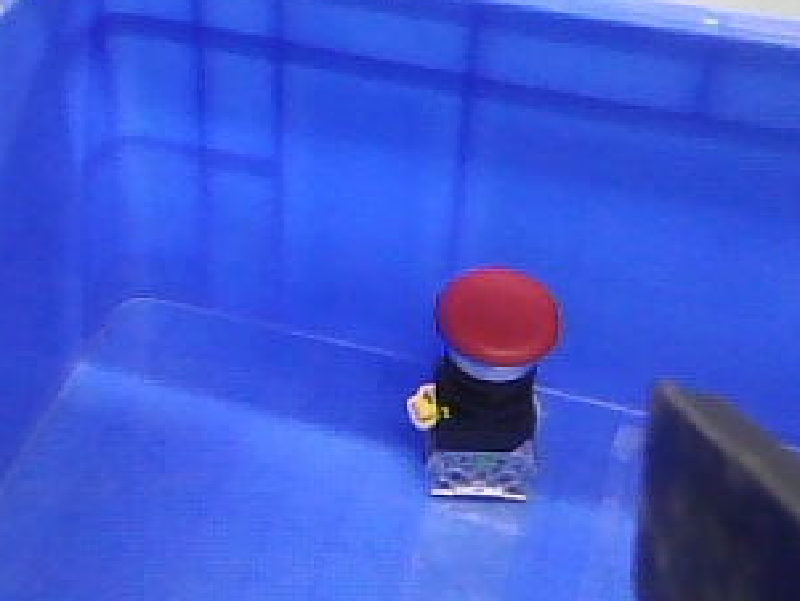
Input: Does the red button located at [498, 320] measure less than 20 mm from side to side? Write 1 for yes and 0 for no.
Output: 0
